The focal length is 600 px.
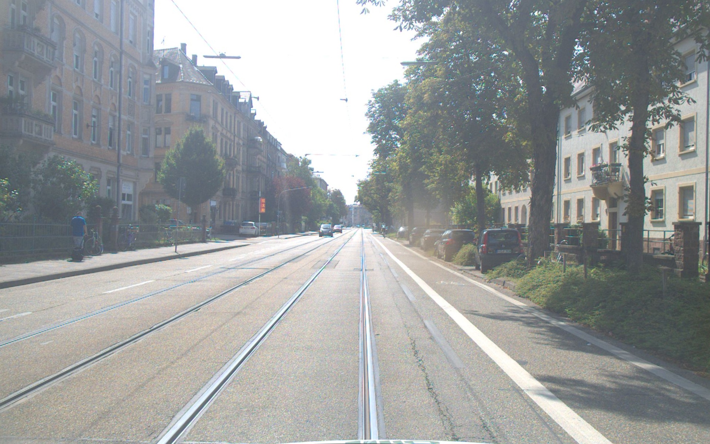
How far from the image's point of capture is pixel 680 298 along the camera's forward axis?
29.0ft

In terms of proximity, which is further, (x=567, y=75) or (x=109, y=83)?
(x=109, y=83)

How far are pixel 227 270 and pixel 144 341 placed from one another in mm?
12003

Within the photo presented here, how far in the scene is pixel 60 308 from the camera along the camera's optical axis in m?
10.5

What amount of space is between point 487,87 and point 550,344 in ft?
60.8

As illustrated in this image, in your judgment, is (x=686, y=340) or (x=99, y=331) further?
(x=99, y=331)

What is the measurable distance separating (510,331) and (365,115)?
1888 inches

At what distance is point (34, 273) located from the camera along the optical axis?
16.5 metres

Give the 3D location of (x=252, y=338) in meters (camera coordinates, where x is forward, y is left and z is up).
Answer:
(8.21, 1.49, -1.57)

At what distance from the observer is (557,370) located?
6664 millimetres

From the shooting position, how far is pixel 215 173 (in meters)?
49.8

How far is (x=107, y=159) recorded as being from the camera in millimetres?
39638

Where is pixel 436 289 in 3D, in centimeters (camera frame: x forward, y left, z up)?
(1492, -188, -170)

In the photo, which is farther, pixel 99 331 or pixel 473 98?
pixel 473 98

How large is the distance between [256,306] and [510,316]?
15.4 ft

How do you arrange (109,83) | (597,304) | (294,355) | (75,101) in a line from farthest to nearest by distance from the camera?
(109,83) → (75,101) → (597,304) → (294,355)

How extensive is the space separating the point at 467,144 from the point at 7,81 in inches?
853

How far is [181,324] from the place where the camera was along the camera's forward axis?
30.1 ft

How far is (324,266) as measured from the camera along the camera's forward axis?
22.0 meters

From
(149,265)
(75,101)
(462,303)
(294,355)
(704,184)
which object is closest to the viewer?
(294,355)

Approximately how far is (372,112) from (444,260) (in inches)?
1192

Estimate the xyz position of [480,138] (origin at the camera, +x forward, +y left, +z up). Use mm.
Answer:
(23924, -4797, 3056)

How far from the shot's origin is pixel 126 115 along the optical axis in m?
42.5
